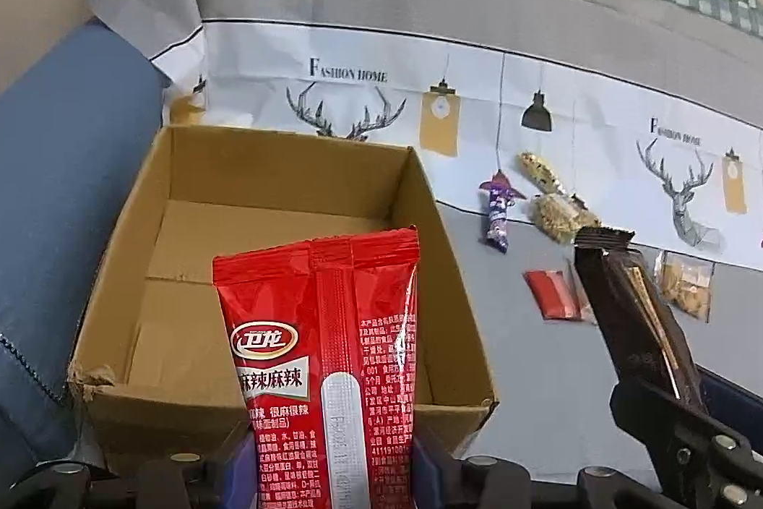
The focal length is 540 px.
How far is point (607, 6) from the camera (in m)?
0.73
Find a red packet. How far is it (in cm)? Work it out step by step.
Position in the image: (330, 401)
Edges: (248, 414), (413, 404)
Size in the image = √((413 - 248)² + (414 - 404)²) = 165 px
True size ≈ 4.1 cm
Depth = focal length · true size / size in the image = 540 · 4.1 / 165 = 13.4 cm
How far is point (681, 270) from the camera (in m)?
0.68
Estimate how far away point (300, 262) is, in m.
0.13
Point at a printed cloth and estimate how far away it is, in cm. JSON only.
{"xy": [496, 90], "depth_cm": 79.3}
